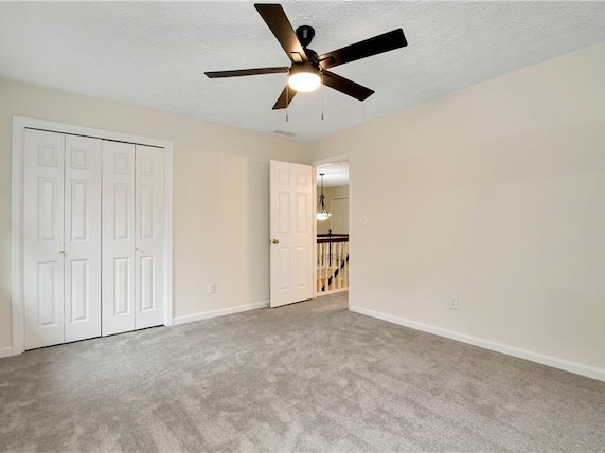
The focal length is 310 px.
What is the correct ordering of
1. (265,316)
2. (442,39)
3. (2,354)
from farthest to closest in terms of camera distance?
(265,316) → (2,354) → (442,39)

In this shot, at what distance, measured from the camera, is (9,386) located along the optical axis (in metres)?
2.12

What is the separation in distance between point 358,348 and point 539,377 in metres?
1.34

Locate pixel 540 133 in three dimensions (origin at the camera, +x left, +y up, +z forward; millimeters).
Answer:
(-1936, 754, 2544)

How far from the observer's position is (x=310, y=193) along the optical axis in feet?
15.3

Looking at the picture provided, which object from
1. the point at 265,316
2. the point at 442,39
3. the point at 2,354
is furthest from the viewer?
the point at 265,316

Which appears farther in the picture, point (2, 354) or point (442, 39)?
point (2, 354)

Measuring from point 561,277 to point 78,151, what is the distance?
4.37 metres

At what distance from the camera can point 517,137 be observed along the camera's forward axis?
2661 millimetres

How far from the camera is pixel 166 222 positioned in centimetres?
345

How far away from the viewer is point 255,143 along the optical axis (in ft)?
13.8

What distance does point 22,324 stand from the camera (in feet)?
8.83

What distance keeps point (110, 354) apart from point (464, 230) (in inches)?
135

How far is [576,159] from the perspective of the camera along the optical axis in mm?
2378

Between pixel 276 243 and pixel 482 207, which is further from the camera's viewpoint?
pixel 276 243

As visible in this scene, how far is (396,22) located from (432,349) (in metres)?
2.61

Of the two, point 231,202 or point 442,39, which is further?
point 231,202

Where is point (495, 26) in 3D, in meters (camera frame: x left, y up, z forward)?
(-1.25, 1.30, 2.02)

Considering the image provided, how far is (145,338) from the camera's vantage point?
3070 mm

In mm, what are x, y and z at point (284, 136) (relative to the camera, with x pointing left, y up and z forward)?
(261, 1292, 4399)

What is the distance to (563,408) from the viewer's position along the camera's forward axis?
193 centimetres

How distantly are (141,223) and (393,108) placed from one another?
3038 millimetres

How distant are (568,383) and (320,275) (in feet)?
11.2
